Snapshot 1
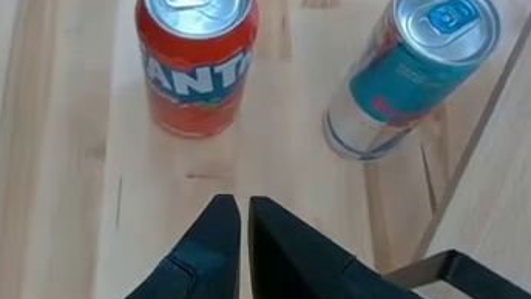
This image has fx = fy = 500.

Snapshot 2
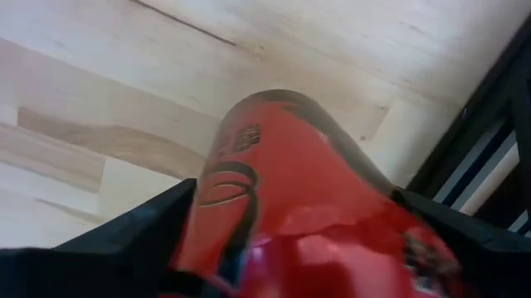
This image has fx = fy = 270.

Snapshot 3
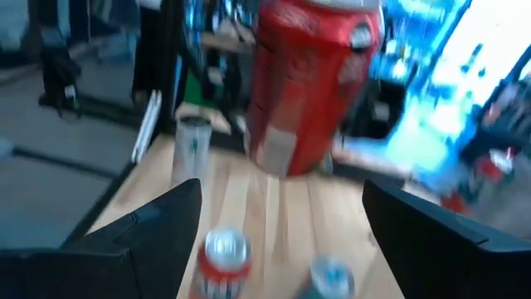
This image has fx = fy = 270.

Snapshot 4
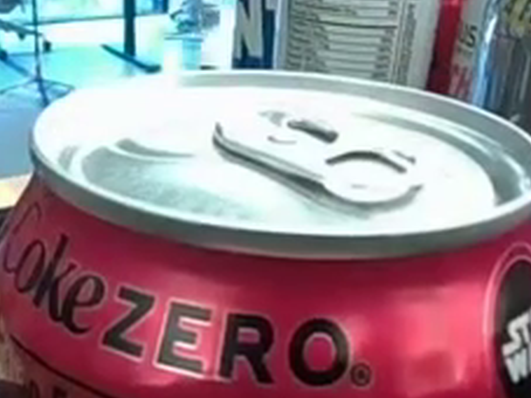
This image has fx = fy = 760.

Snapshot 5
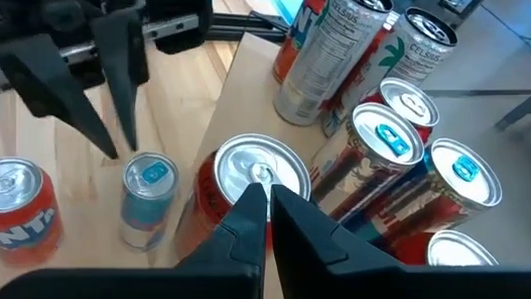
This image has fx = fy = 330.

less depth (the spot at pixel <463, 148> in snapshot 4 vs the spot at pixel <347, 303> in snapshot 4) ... the spot at pixel <347, 303> in snapshot 4
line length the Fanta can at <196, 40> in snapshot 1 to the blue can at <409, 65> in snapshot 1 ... 4.1 in
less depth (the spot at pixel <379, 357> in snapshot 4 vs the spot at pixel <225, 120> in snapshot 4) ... the spot at pixel <379, 357> in snapshot 4
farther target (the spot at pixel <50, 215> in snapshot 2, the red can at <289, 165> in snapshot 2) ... the spot at pixel <50, 215> in snapshot 2
